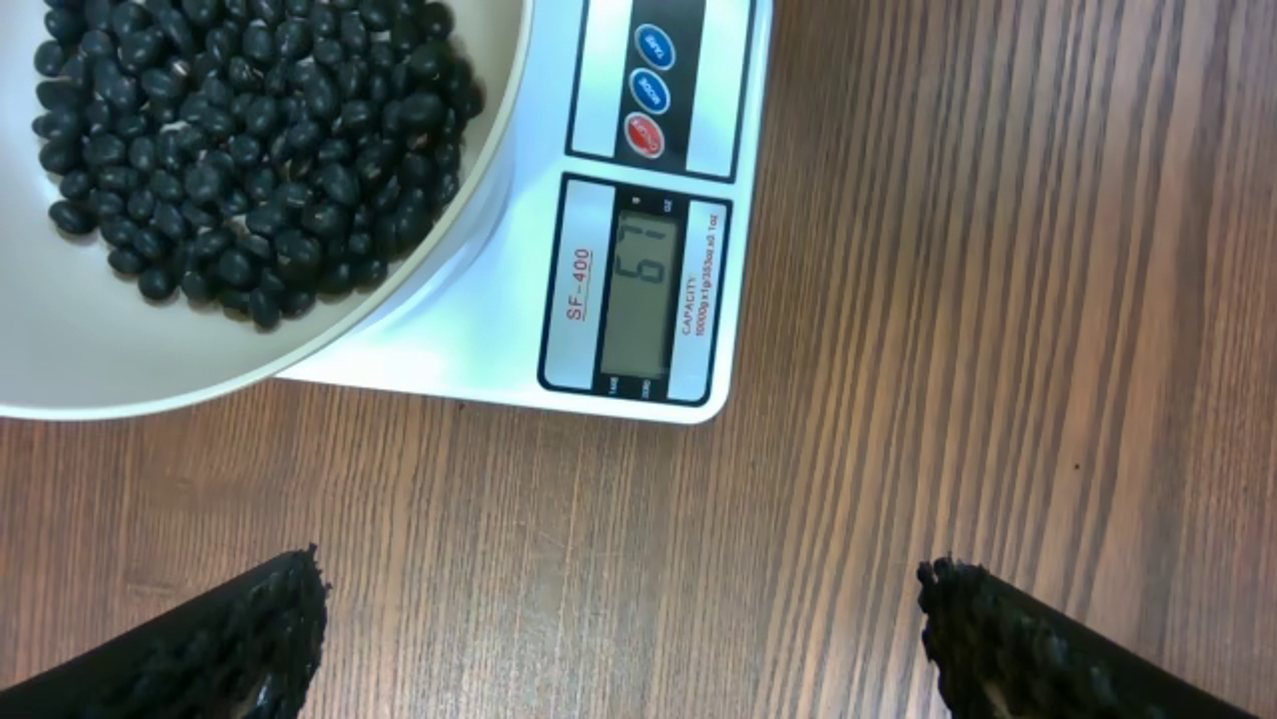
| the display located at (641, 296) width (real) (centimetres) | 2.0 |
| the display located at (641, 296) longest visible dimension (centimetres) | 5.2 |
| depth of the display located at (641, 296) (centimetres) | 20.5 |
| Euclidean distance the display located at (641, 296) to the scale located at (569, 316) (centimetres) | 2.3 |
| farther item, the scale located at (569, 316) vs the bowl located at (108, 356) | scale |
